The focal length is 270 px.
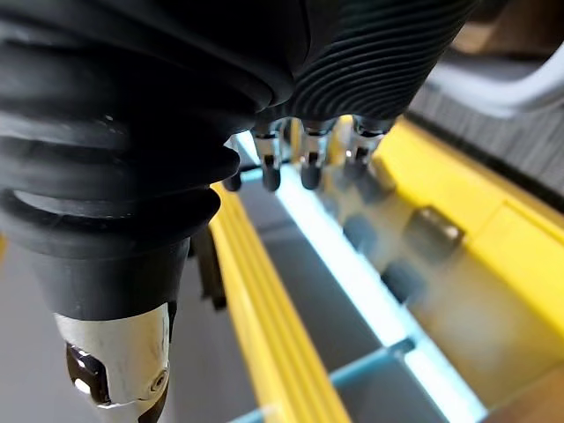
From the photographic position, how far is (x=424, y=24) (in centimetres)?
7.1

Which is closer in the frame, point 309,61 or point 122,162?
point 122,162

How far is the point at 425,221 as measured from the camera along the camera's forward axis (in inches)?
22.45

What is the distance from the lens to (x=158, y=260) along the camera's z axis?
0.063 meters

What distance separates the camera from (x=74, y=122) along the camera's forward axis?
0.041m

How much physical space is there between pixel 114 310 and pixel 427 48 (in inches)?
4.40

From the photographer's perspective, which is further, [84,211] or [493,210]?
[493,210]

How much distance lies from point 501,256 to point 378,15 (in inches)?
22.87

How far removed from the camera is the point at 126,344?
0.069 metres

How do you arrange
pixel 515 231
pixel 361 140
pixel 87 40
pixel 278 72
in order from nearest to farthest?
pixel 87 40, pixel 278 72, pixel 361 140, pixel 515 231

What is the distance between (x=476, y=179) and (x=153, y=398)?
601mm

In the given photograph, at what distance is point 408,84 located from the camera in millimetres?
95

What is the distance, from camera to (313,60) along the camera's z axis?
0.078m

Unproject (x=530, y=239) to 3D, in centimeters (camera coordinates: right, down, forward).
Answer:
(42.2, 2.7, 43.4)

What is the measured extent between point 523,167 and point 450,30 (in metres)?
0.728

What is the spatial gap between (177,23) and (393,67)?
0.238 feet

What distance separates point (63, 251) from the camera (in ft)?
0.166

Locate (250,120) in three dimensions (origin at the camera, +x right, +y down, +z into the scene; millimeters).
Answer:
(-6, -26, 68)

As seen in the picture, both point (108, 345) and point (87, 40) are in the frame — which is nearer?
point (87, 40)

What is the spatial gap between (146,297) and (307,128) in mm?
110

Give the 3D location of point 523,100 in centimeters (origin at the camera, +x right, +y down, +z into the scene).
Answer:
(17.5, -8.5, 18.3)

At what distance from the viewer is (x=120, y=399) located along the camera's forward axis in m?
0.075

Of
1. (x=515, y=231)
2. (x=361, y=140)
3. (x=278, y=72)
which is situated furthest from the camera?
(x=515, y=231)
